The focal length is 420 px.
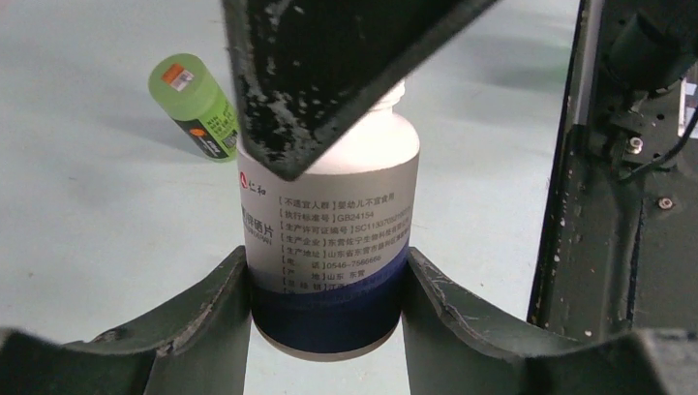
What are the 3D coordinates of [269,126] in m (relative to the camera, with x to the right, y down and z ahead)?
(-0.014, -0.012, 0.070)

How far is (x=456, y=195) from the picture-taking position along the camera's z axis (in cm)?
38.0

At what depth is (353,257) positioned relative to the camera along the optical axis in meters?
0.106

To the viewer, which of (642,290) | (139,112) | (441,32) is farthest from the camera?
(139,112)

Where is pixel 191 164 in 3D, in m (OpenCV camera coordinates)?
(-0.162, -0.034, 0.423)

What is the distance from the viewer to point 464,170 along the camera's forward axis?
0.388 m

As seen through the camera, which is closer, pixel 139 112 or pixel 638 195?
pixel 638 195

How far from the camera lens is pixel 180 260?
38.6 cm

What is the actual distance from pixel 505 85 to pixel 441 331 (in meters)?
0.376

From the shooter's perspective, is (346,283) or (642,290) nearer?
(346,283)

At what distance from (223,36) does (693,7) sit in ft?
1.386

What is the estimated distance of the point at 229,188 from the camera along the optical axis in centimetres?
40.8

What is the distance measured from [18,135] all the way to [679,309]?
668mm

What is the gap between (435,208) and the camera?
1.240 feet

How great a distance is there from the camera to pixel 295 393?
33.4 cm

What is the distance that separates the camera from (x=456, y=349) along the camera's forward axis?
8.3cm

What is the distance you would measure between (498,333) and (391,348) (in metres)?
0.281

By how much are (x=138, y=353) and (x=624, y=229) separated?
390mm

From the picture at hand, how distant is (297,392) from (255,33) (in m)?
0.329

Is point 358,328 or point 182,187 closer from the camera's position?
point 358,328

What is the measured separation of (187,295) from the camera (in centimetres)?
9.8

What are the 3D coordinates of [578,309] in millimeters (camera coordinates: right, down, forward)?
(182, 89, 332)

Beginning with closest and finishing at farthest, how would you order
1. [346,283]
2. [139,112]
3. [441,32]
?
[441,32], [346,283], [139,112]
